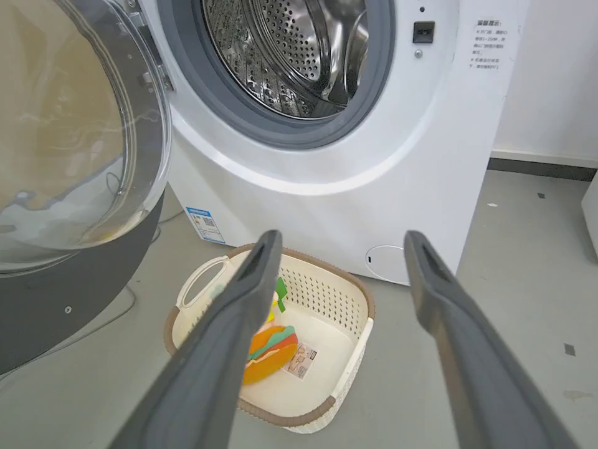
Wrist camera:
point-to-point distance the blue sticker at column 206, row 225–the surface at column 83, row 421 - 429 millimetres
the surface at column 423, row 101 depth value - 369 millimetres
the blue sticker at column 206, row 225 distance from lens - 767 millimetres
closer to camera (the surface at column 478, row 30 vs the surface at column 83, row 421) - The surface at column 478, row 30
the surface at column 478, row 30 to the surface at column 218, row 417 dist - 374 millimetres
